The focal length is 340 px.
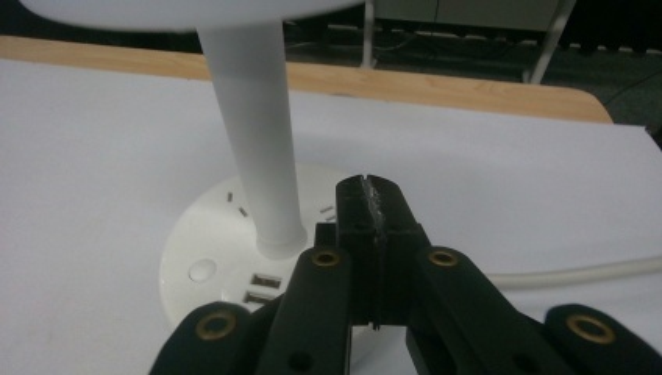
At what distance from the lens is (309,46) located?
1.687 metres

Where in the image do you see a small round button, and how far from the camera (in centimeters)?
[202,271], 15.3 centimeters

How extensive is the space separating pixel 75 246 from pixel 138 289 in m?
0.057

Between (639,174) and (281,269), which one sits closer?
(281,269)

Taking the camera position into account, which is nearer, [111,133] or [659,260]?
[659,260]

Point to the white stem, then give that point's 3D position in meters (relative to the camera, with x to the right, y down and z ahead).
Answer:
[253, 127], at (-0.025, -0.019, 0.110)

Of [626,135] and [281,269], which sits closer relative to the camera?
[281,269]

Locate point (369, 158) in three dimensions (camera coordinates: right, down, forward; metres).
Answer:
(0.029, -0.021, 0.252)

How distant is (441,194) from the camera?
0.226 meters

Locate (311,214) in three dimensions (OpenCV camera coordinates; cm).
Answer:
(-1.0, 1.4, 17.4)

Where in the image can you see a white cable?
(580, 271)

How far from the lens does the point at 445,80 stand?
37.3 centimetres

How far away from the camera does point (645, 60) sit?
173.0cm

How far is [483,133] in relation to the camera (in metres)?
0.272

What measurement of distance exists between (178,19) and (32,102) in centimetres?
36.9

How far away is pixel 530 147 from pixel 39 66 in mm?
498

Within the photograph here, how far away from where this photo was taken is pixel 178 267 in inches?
6.08

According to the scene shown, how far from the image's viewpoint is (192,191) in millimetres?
231

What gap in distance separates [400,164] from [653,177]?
0.173 meters

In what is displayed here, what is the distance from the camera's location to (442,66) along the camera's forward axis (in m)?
1.668
